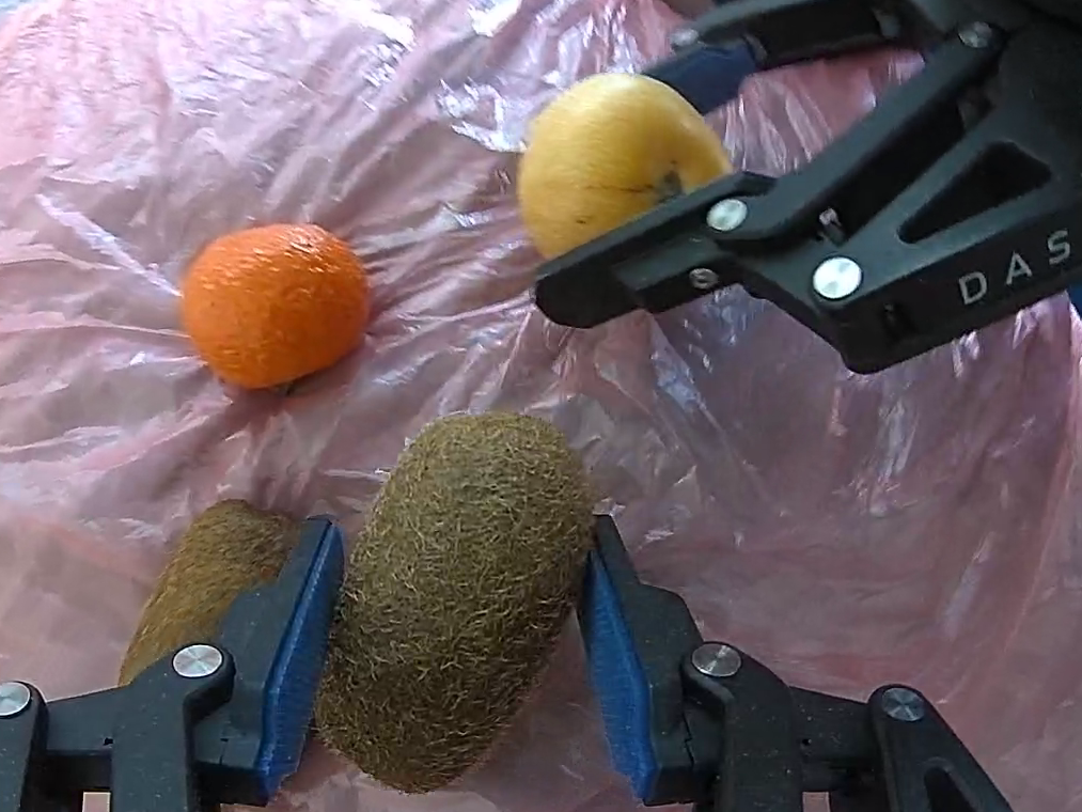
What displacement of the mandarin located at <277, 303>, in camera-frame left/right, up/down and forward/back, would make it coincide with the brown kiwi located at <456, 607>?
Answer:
Right 0.041m, down 0.051m and back 0.055m
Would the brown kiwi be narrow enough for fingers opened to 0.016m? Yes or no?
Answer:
No
